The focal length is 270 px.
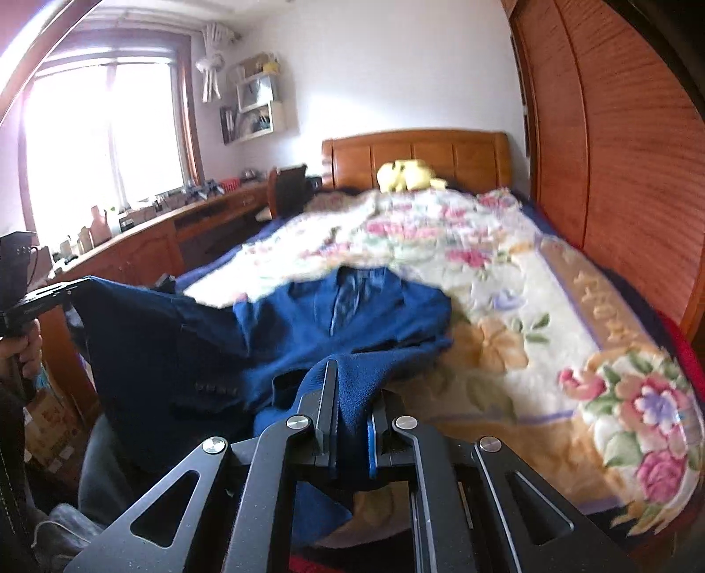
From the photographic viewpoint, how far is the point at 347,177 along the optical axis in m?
2.058

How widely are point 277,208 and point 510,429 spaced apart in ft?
5.642

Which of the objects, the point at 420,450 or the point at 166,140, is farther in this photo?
the point at 166,140

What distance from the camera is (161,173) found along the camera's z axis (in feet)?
5.906

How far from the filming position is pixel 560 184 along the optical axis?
0.869 meters

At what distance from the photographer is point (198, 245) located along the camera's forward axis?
1.641m

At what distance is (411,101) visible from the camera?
1.682 metres

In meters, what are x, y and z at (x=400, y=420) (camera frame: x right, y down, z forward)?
(0.015, 0.042, 0.077)

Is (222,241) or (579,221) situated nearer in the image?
(579,221)

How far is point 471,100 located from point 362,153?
96.3 centimetres

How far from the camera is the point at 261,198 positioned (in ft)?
7.029

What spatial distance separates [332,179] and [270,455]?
88.52 inches

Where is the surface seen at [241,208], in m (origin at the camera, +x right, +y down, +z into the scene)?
(-0.858, -0.616, 1.944)

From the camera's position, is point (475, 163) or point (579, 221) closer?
point (579, 221)

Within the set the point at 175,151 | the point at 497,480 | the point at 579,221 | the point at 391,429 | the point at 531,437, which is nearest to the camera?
the point at 497,480

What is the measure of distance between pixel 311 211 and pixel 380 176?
0.587 meters

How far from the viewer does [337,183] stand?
2102 mm

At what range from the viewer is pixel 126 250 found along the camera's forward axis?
3.471 ft

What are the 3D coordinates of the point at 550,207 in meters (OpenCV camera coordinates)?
(0.948, -0.391, 1.020)

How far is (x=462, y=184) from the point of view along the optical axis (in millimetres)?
1800

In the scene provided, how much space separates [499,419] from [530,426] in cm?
2.8

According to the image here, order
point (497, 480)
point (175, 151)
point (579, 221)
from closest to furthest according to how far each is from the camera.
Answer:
point (497, 480) → point (579, 221) → point (175, 151)

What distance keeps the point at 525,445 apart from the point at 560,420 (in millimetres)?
40
